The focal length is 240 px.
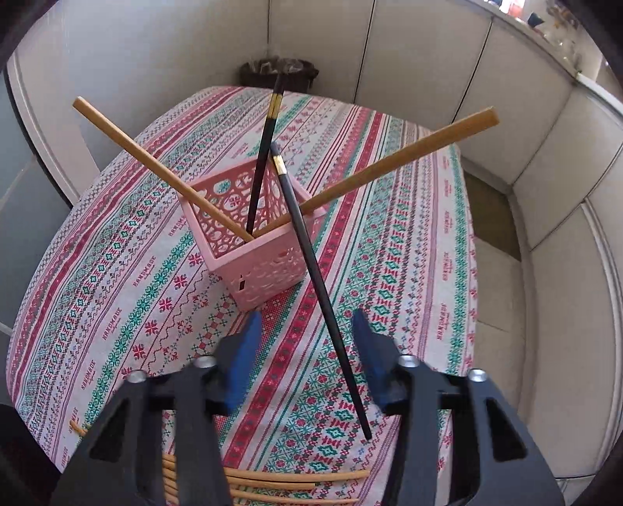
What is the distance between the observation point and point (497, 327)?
525 millimetres

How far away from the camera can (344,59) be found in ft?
2.157

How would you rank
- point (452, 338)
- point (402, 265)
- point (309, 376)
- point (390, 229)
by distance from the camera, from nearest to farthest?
point (309, 376), point (452, 338), point (402, 265), point (390, 229)

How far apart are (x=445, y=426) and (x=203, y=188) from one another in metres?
0.295

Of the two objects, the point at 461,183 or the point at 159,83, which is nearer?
the point at 461,183

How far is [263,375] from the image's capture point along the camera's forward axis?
7.12 inches

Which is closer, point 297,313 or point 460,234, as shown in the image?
point 297,313

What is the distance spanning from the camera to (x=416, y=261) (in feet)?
0.817

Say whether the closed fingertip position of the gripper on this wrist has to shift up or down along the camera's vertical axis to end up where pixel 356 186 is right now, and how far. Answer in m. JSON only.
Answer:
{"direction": "up", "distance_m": 0.072}

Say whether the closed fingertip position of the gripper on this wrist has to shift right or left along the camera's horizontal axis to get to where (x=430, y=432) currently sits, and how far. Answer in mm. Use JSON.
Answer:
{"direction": "right", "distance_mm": 30}

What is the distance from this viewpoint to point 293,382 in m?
0.179

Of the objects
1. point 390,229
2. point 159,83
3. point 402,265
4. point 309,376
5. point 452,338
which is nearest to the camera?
point 309,376

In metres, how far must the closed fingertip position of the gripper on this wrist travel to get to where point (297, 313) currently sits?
0.085

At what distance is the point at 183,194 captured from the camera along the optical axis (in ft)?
0.455

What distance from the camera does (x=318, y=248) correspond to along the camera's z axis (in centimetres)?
24.9

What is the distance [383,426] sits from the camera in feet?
0.530

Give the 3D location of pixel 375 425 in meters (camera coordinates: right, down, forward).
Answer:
(0.058, 0.143, 0.162)

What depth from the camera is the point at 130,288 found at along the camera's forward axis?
20.6cm

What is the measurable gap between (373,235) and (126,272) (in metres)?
0.284

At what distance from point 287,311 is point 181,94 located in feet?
2.155

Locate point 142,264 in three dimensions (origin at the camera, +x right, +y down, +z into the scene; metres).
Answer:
(-0.184, 0.007, 0.221)

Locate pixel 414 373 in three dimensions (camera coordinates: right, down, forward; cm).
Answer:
(3.5, 3.8, 6.8)

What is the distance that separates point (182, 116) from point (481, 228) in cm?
96.0

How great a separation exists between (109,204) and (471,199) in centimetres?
108.4

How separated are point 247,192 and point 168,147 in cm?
25.9

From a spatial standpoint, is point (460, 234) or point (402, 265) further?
point (460, 234)

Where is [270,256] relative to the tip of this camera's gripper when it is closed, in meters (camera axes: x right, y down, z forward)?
(-0.025, -0.037, 0.026)
